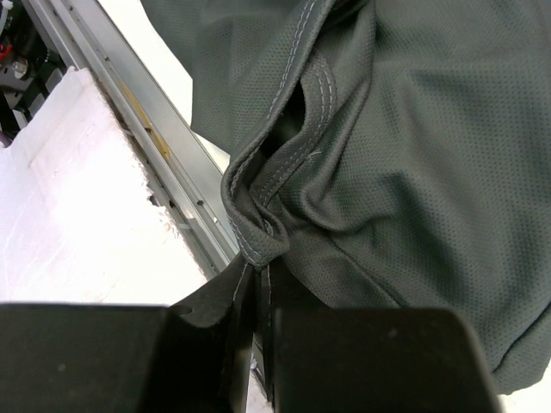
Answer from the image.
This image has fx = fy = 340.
**Question:** From this vantage point, how far off is the spot at pixel (449, 174), in m? Tell me briefly.
**Answer:** 0.11 m.

**Question:** dist the spot at pixel (300, 393) to the spot at pixel (225, 47), in m? Tell me briefly.
**Answer:** Just about 0.15 m.

**Question:** Taking 0.013 m as the threshold, is the spot at pixel (300, 393) beyond it from the camera? (yes/no)
**Answer:** Yes

